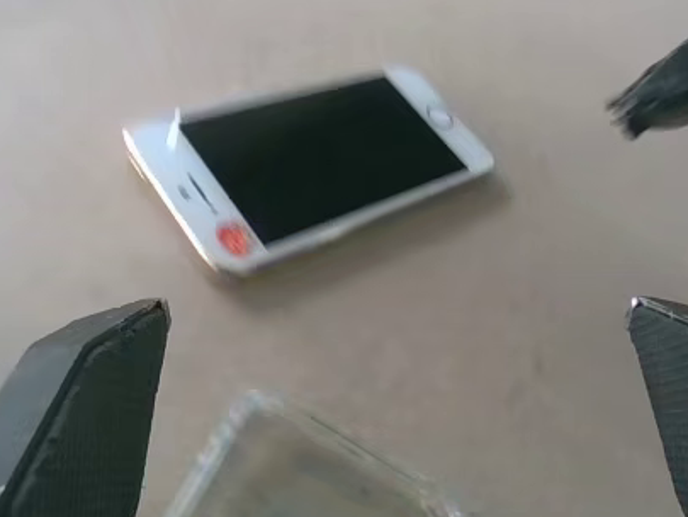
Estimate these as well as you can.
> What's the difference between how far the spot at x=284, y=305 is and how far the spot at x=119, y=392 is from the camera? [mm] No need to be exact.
108mm
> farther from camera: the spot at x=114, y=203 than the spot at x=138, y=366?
yep
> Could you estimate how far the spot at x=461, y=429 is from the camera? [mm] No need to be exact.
181mm
